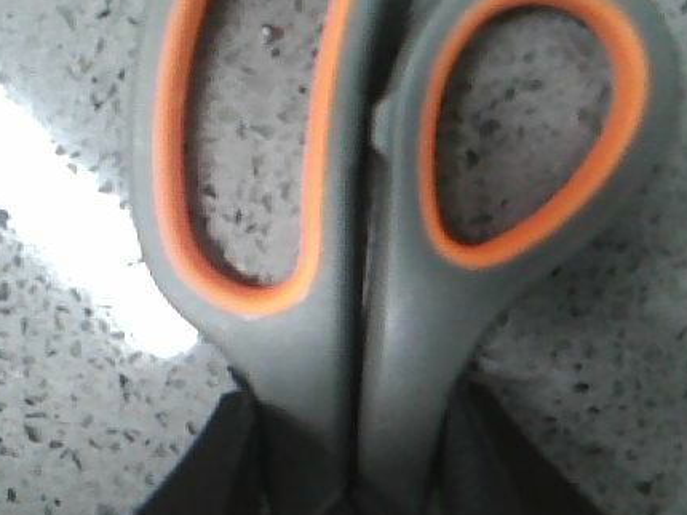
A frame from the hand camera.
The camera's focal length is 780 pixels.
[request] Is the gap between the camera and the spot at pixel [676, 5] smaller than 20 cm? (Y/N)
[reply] Y
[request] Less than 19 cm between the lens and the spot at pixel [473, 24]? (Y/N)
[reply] Y
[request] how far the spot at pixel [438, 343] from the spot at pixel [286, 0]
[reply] 6 cm
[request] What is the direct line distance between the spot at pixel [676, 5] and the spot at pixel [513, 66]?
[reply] 3 cm
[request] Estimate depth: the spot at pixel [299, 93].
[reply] 12 cm
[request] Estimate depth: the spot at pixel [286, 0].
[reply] 12 cm
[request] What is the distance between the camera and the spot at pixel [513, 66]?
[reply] 12 cm
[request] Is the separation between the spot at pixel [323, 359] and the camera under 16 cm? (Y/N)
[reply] Y
